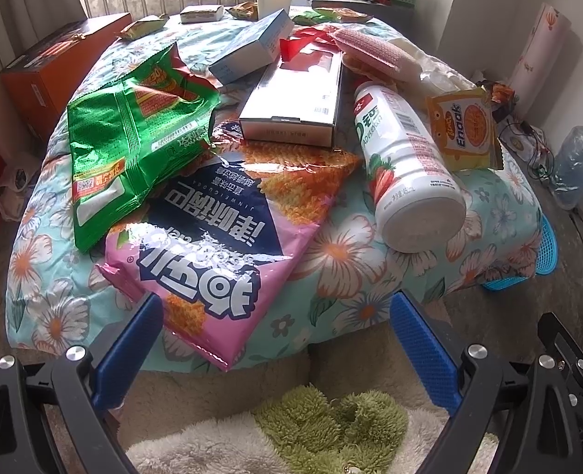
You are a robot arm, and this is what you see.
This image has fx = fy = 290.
Operator: Along the viewing direction, how far away is the spot at pixel (233, 167)? Answer in centimetres. Tell me briefly.
Robot: Roughly 20.6 cm from the viewpoint.
Operator: Which has the lower depth value, the spot at pixel (95, 16) or the spot at pixel (435, 116)? Answer in a sentence.
Robot: The closer one is the spot at pixel (435, 116).
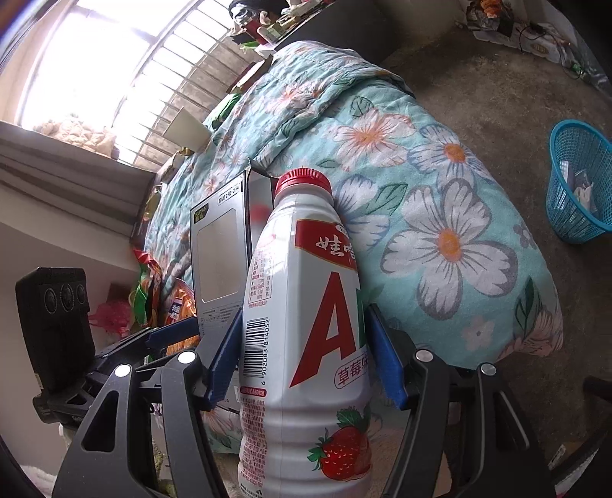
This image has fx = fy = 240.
Operator: Along the viewing direction, how far away is the spot at pixel (375, 209)? Answer in centimetres. Tell me briefly.
Robot: Roughly 14.1 cm from the viewpoint.
Operator: Which has the lower depth value, the spot at pixel (404, 179) or the spot at pixel (331, 317)? Answer in a sentence.
Robot: The closer one is the spot at pixel (331, 317).
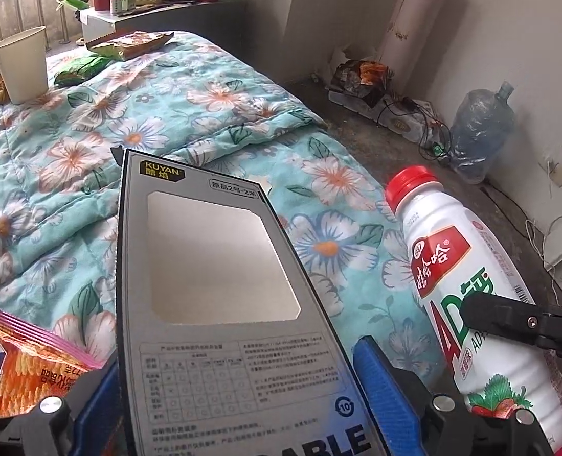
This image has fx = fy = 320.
Operator: Along the viewing direction, how far away is the spot at pixel (434, 65)? Answer in centimetres. Tell me briefly.
Robot: Roughly 129.0 cm from the viewpoint.
Operator: Which has the lower depth value, the spot at pixel (85, 36) or the spot at pixel (88, 65)? Answer in a sentence.
Robot: The closer one is the spot at pixel (88, 65).
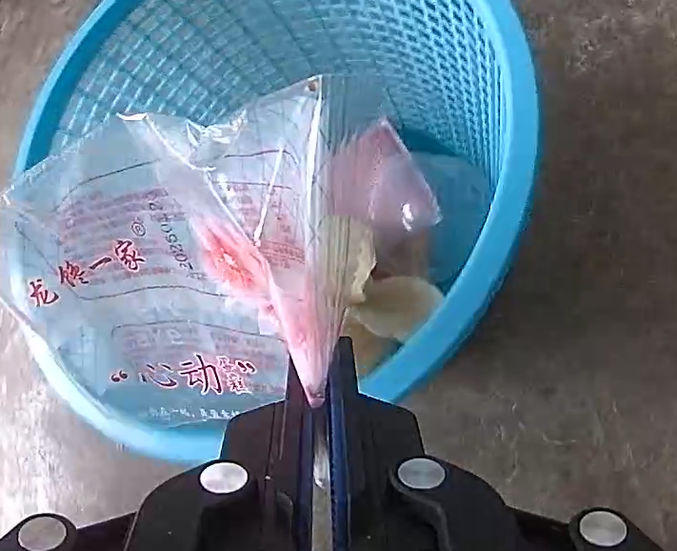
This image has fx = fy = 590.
Operator: Along the viewing direction, how far away is the spot at pixel (45, 56)? Answer in centimetres. Tell me briefly.
Robot: Roughly 64.8 cm from the viewpoint.
Operator: Which has the lower depth value, the spot at pixel (112, 84) or the spot at pixel (598, 448)? Answer in a sentence.
Robot: The closer one is the spot at pixel (112, 84).
